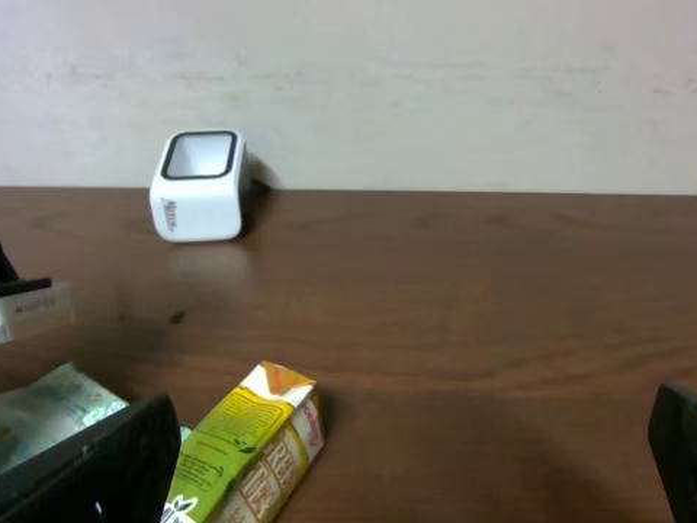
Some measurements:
Determine the lateral and vertical displacement of the end effector required to align it with the carton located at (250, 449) in the tool frame. No need to be exact.
left 7 centimetres and down 9 centimetres
Would the hand remain short of the carton following a 6 centimetres forward move along its axis?
yes
